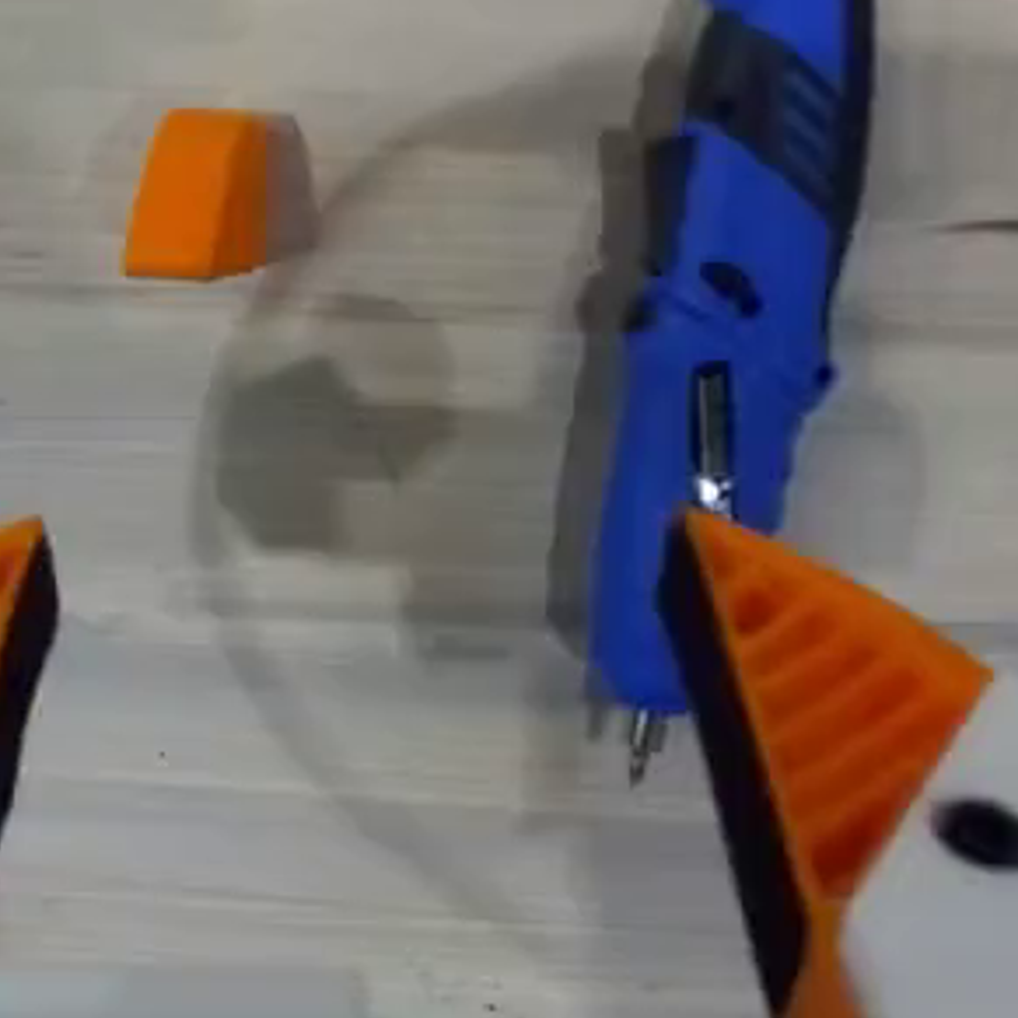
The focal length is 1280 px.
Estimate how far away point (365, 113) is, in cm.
35.0
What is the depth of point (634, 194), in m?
0.35
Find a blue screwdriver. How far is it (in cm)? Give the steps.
Position in the image: (746, 236)
Edges: (634, 302), (827, 332)
Apparent size = sqrt((827 - 634)**2 + (332 - 302)**2) = 195 px
Physical size ~ 4.8 cm
Distance from the camera = focal length * physical size / apparent size = 1280 * 4.8 / 195 = 31.5 cm
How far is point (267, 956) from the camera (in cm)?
40.6
